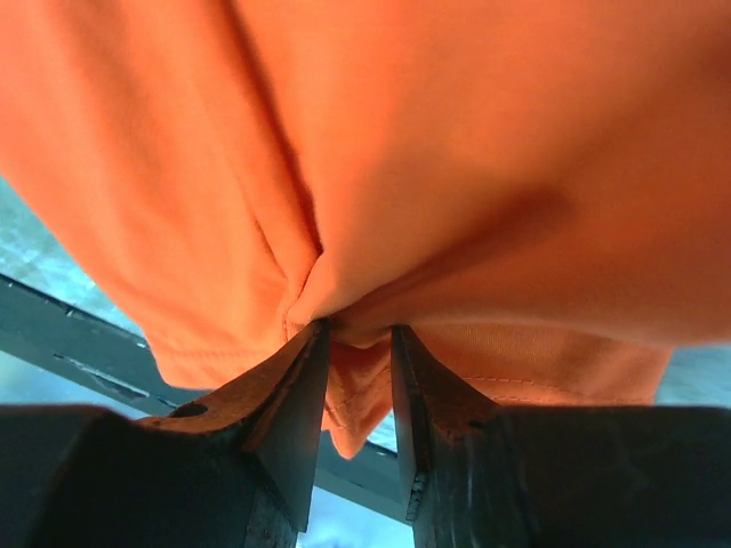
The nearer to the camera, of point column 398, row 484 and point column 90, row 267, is point column 90, row 267.
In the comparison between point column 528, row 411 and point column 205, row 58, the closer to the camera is point column 528, row 411.
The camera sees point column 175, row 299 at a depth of 16cm.
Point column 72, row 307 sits 23cm from the camera.
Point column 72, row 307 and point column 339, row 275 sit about 19cm from each other.
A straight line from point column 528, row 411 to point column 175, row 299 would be 15cm long.
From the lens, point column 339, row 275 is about 12cm away.
